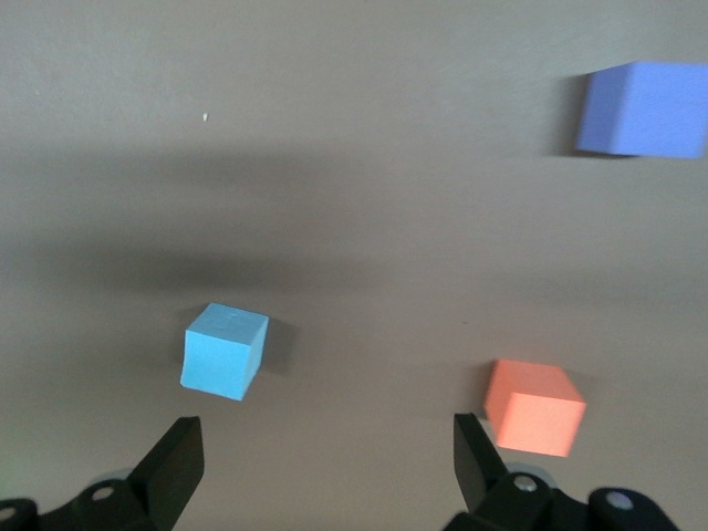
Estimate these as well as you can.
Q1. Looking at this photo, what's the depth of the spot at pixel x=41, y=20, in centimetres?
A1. 35.0 centimetres.

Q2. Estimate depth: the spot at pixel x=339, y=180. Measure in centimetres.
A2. 37.9 centimetres.

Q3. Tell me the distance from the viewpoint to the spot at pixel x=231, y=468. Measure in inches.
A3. 19.4 inches.

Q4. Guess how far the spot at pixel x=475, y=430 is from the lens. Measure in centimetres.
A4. 13.3 centimetres.

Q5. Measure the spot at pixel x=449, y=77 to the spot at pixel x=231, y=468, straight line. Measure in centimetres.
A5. 46.9 centimetres.

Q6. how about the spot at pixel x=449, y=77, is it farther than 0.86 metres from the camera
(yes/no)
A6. No.

